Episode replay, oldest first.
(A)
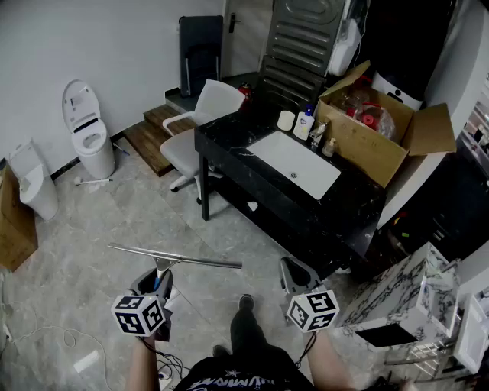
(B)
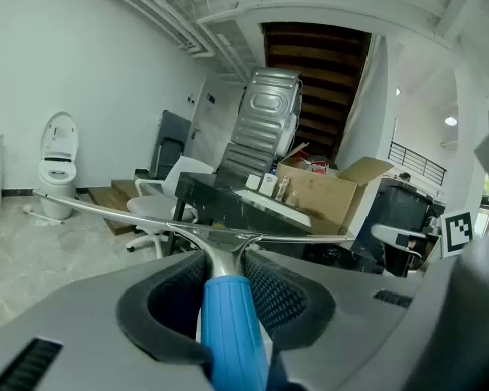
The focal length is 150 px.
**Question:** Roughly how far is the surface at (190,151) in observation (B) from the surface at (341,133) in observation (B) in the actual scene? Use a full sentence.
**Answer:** In the real scene, the surface at (190,151) in observation (B) and the surface at (341,133) in observation (B) are separated by 3.01 m, point to point.

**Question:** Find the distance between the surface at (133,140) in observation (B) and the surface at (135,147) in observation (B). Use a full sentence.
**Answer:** Taking depth into account, the surface at (133,140) in observation (B) and the surface at (135,147) in observation (B) are 0.10 m apart.

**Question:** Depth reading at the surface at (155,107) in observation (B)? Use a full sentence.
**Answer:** Along the camera's viewing axis, the surface at (155,107) in observation (B) is 1.87 m out.

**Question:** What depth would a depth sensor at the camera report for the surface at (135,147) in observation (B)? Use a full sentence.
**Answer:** Seen from the camera, the surface at (135,147) in observation (B) lies at a depth of 1.85 m.

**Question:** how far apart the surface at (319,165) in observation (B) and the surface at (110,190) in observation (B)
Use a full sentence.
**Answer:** As the crow flies, the surface at (319,165) in observation (B) to the surface at (110,190) in observation (B) is 2.52 m.

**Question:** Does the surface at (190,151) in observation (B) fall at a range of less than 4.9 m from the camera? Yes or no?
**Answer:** yes

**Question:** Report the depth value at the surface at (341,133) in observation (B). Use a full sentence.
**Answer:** The distance between the camera and the surface at (341,133) in observation (B) comes out to 2.39 m.

